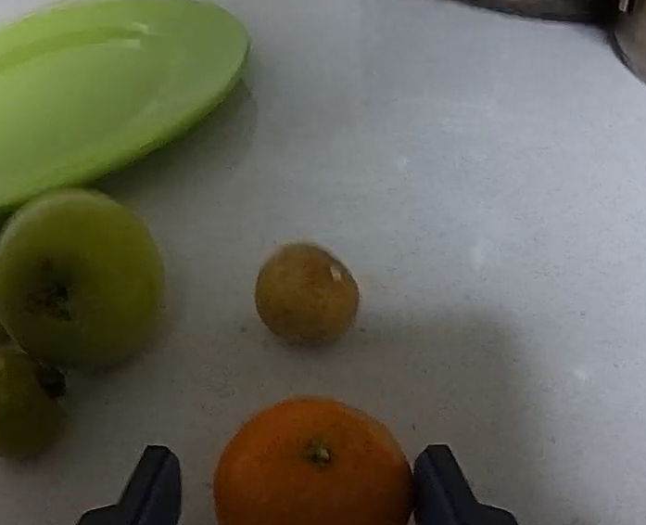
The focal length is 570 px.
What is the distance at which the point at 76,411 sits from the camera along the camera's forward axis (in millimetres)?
148

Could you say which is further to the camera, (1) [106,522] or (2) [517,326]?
(2) [517,326]

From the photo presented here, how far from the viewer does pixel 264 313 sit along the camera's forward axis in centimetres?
16.0

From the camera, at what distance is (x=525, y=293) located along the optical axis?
17.8 cm

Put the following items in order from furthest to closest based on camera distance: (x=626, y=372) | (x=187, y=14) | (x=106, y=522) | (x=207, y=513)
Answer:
(x=187, y=14)
(x=626, y=372)
(x=207, y=513)
(x=106, y=522)

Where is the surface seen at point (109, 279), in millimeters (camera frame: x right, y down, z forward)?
(-53, 4, 135)

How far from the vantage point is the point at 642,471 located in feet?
0.437

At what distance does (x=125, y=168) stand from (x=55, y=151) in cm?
3.7

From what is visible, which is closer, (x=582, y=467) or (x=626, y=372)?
(x=582, y=467)

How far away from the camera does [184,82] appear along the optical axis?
0.253m

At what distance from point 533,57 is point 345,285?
0.755 ft

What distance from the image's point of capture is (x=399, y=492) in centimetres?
10.7

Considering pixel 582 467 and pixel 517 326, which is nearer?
pixel 582 467

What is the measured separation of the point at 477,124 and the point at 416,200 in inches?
2.62

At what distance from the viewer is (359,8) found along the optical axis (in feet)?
1.146

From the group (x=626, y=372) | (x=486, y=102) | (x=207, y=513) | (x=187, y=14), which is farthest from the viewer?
(x=187, y=14)

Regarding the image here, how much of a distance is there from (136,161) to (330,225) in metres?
0.091

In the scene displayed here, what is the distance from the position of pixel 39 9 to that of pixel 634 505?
0.485 m

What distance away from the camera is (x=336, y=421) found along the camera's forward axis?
0.363 feet

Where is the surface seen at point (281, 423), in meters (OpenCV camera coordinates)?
(-0.008, 0.032, 0.110)

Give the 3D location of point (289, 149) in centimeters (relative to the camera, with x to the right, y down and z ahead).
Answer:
(-1.4, -4.7, 23.4)

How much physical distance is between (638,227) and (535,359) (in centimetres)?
8.6

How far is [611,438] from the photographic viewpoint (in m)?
0.141
